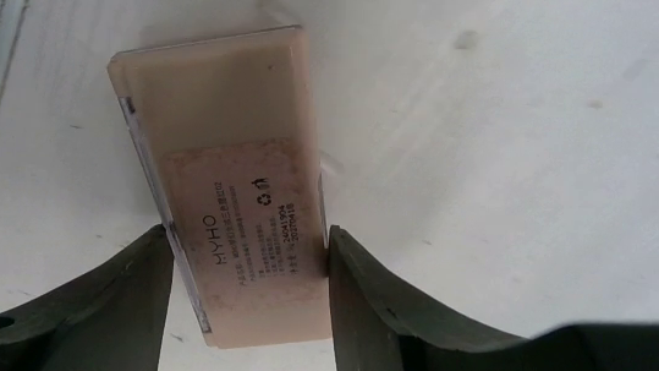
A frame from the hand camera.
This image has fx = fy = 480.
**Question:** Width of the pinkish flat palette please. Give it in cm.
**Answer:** 4.7

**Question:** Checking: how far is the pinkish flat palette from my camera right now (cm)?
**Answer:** 12.3

